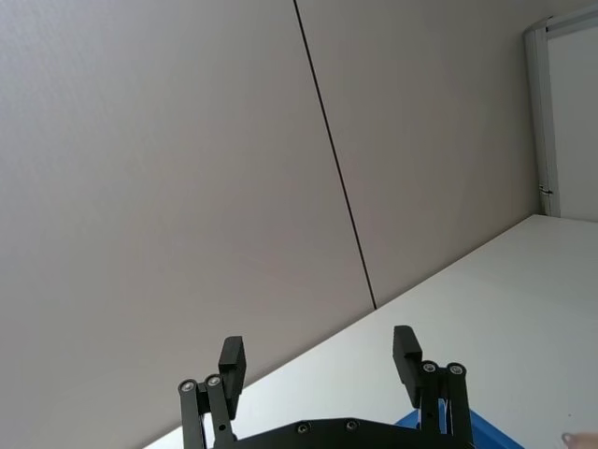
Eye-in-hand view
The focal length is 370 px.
From the viewpoint of this shot, is the surface at <30, 193> under 700 mm away? Answer yes or no. Yes
Distance, the surface at <323, 117> to the surface at <181, 218>, in mm? ~241 mm
Tell me which of the surface at <553, 108> and the surface at <378, 36> is more distant from the lens. The surface at <553, 108>
Can you tell me which is farther away, the surface at <321, 327> or the surface at <181, 218>? The surface at <321, 327>
